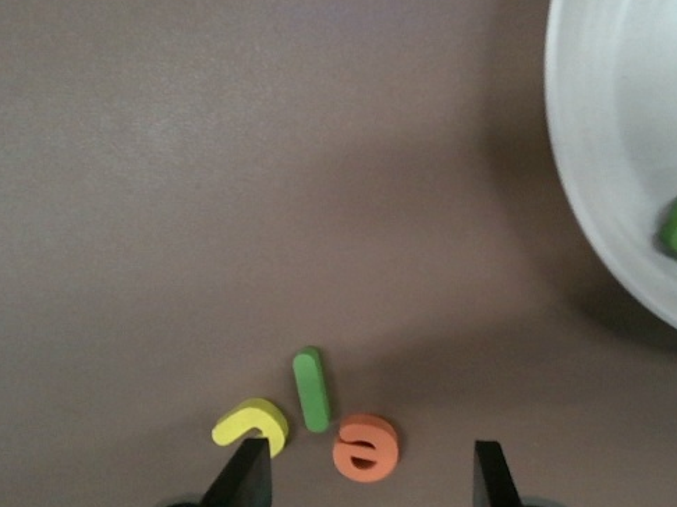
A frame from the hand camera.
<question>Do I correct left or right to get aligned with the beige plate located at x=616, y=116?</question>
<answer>right</answer>
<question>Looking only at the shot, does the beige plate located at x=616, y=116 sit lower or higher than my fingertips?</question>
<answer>higher</answer>
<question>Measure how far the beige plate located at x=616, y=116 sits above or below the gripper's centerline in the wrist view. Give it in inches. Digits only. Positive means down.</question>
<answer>-4.3</answer>
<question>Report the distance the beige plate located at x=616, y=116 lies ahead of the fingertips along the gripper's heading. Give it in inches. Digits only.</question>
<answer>1.1</answer>
